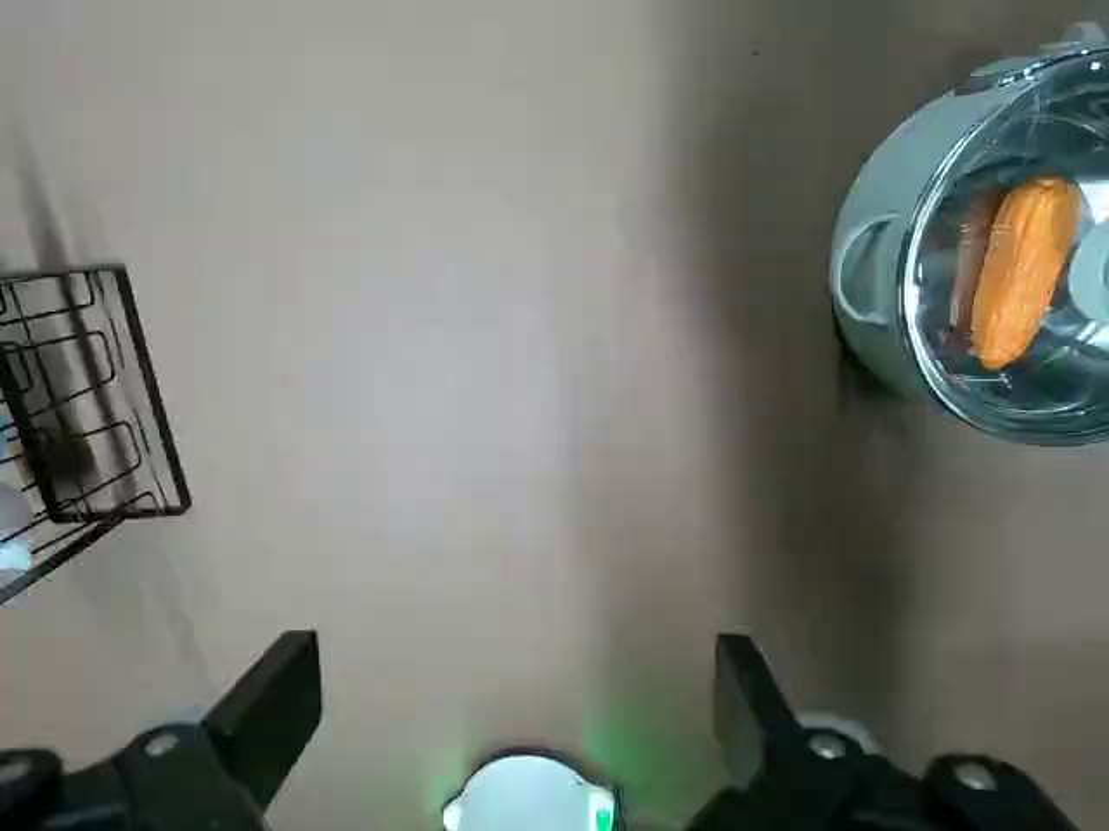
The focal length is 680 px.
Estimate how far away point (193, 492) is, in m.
0.627
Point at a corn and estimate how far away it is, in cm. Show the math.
Location: (1019, 270)
Edges: (996, 368), (1048, 179)
Apparent size = √((1048 - 996)² + (368 - 179)²) = 196 px
True size ≈ 13.3 cm
Distance from the camera = focal length × true size / apparent size = 680 × 13.3 / 196 = 46.1 cm
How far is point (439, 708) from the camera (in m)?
0.696
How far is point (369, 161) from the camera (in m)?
0.531
